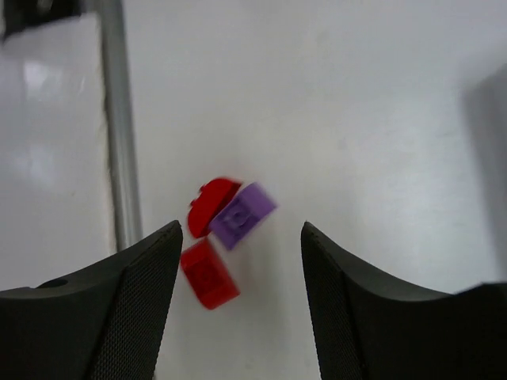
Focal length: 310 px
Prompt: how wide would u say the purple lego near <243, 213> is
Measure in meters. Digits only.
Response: 0.03

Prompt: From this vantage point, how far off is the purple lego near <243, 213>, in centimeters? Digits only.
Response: 28

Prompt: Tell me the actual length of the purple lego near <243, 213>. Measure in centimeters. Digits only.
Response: 6

